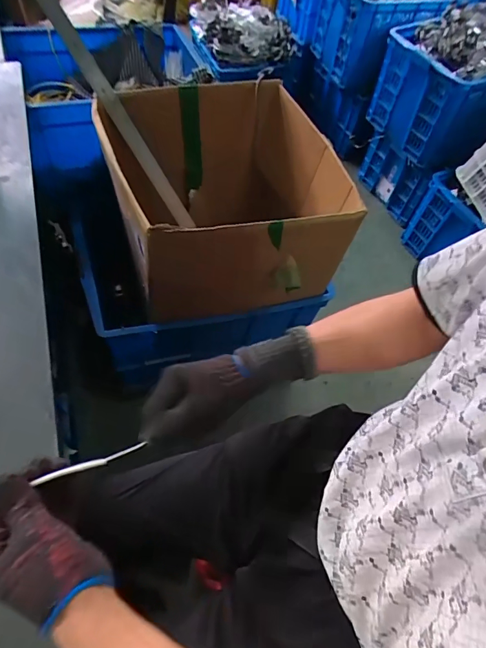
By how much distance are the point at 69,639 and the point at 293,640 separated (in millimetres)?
224

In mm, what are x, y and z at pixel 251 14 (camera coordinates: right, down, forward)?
(48, -1692, 2217)

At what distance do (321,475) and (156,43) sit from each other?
4.829 ft

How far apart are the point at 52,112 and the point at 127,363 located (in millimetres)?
683

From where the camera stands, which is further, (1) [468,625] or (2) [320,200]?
(2) [320,200]

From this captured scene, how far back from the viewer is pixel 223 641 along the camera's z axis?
480mm

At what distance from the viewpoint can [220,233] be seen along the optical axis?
78.3cm

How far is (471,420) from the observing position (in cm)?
25.7

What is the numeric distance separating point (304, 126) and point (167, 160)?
0.418 meters

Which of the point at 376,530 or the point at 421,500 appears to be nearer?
the point at 421,500

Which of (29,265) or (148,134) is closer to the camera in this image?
(29,265)

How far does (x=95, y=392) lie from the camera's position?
1309 mm

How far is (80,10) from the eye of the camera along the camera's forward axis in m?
1.506

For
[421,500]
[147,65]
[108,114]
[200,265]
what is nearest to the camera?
[421,500]

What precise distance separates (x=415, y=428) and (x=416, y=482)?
4.1 centimetres

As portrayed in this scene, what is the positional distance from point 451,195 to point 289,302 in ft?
3.421

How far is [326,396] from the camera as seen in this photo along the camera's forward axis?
2.943 feet

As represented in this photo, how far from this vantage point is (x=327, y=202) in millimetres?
1141

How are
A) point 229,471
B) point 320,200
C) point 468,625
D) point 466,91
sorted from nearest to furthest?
1. point 468,625
2. point 229,471
3. point 320,200
4. point 466,91

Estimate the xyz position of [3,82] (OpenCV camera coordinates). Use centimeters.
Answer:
(-58.8, -59.3, 99.4)

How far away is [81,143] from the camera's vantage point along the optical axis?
1.065 meters

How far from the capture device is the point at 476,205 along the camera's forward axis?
1619 mm

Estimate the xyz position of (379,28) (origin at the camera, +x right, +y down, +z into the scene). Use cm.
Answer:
(70.0, -151.4, 207.4)
